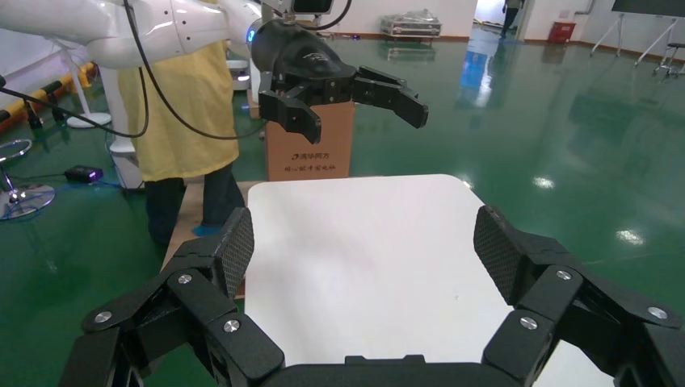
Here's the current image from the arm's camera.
From the look of it, the spot at (508, 211) is 7.5 feet from the camera.
The distance from the camera to the spot at (424, 297) is 2.0 feet.
The range from the camera to the spot at (584, 254) is 6.4 feet.
